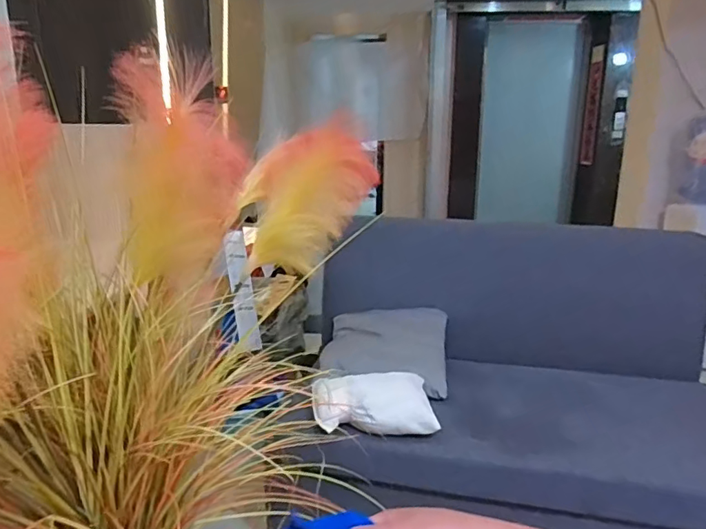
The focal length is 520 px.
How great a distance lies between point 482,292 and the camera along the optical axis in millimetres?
1801

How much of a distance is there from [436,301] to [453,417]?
0.684 metres

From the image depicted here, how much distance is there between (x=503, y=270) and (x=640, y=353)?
474 millimetres

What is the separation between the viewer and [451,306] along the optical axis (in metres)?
1.855

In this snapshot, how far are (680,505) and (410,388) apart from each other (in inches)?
23.17

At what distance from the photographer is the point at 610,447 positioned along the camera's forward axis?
127.3 cm

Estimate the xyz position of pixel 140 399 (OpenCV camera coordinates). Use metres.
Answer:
(-0.238, 0.151, 0.584)

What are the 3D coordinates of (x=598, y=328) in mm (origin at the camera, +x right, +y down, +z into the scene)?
(764, 199, 1629)

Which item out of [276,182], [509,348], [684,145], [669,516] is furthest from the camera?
[684,145]

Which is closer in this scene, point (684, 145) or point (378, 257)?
point (378, 257)

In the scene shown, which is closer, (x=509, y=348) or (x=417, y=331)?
(x=417, y=331)

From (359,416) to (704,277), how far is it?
1028 millimetres

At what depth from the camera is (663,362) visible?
1539 millimetres

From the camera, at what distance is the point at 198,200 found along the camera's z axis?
0.559 meters

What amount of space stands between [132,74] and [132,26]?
1.748 metres

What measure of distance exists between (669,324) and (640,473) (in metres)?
0.478

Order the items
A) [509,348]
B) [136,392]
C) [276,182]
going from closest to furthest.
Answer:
[136,392]
[276,182]
[509,348]

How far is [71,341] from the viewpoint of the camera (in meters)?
0.544

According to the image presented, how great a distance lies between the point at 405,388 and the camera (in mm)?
1206

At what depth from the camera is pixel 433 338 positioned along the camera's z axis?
142.9 centimetres

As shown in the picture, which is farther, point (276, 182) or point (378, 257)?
point (378, 257)

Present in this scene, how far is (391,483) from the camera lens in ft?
3.742

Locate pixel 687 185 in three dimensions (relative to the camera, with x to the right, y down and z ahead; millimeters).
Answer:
(1546, -365, 2415)
